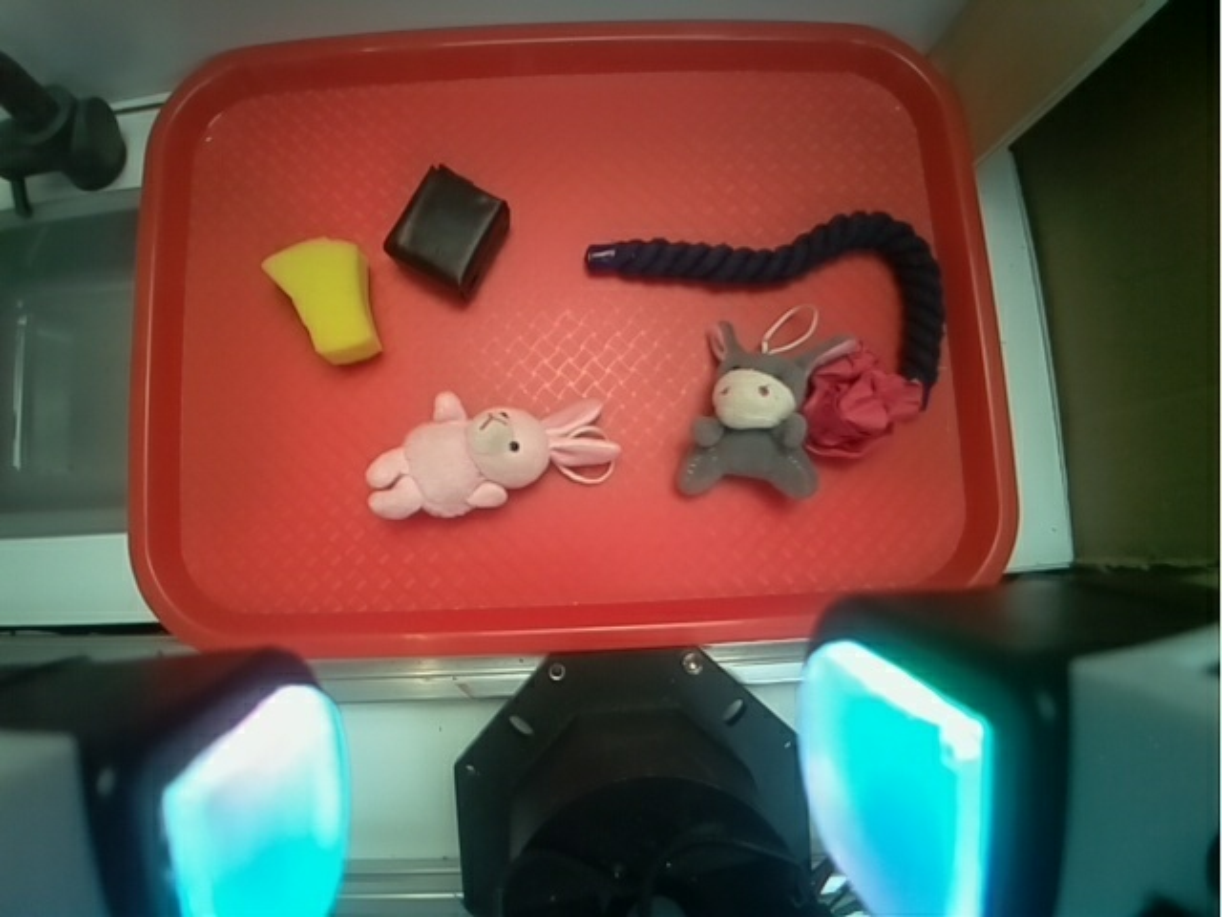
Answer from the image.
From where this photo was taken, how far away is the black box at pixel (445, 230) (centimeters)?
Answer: roughly 28.1 cm
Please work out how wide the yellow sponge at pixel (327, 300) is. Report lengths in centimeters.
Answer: roughly 3.5 cm
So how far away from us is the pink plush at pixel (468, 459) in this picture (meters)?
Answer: roughly 0.263 m
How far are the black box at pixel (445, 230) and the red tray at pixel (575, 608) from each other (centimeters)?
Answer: roughly 18.0 cm
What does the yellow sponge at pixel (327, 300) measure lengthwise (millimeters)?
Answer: roughly 60 mm
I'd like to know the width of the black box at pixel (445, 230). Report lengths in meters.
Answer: roughly 0.045 m
